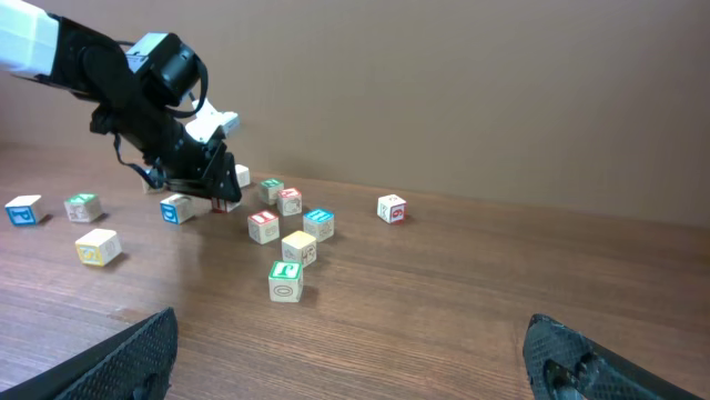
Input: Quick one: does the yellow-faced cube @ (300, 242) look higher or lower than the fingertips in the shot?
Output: higher
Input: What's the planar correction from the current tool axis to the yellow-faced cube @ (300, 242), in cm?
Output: 6.1 to the left / 14.8 down
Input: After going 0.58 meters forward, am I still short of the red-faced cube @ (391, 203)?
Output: nope
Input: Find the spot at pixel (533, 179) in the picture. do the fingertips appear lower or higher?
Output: lower
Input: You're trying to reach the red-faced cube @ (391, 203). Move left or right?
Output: right
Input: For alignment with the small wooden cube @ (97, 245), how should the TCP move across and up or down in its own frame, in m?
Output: 0.288 to the left / 0.142 down
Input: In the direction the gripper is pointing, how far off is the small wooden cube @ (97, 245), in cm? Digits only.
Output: 26.9
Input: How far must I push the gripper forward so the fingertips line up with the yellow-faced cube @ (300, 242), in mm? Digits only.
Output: 286
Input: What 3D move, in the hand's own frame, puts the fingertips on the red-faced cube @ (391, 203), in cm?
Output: 5.4 to the right / 15.0 down / 39.7 forward
